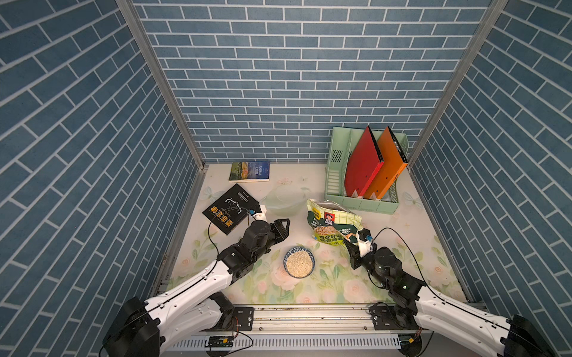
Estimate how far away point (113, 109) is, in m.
0.674
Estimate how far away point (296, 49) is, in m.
0.814
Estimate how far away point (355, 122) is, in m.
1.062
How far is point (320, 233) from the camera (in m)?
0.790
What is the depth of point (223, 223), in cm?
96.7
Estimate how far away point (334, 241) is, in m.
0.821
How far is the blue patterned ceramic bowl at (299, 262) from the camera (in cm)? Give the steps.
Edges: (299, 246), (299, 278)
Actual size ≈ 11.8 cm
Size in pixels = 278 − 246 = 32 px
Focal length ≈ 220 px
Depth = focal length × actual size / size in pixels = 220 × 11.8 / 32 = 81.1 cm
